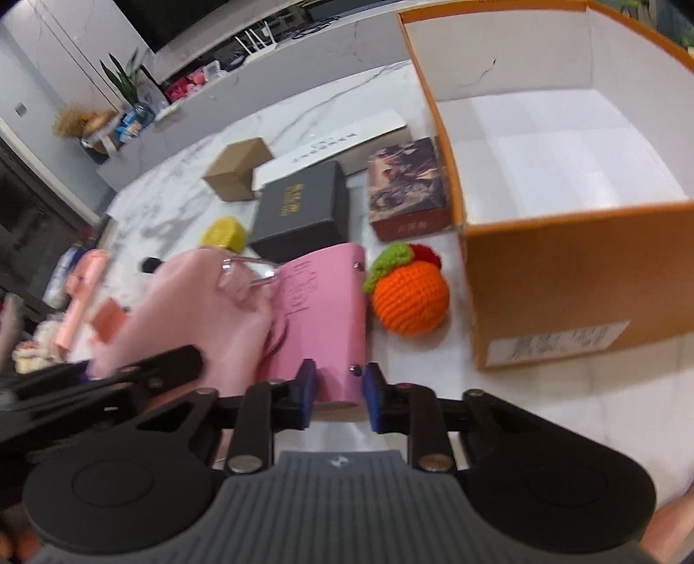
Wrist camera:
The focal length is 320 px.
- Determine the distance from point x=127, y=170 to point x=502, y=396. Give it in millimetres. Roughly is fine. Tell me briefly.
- roughly 2513 mm
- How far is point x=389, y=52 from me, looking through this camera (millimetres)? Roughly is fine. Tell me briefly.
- Roughly 1198 mm.
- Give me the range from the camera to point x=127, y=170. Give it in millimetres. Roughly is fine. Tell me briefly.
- 1813 mm, roughly.
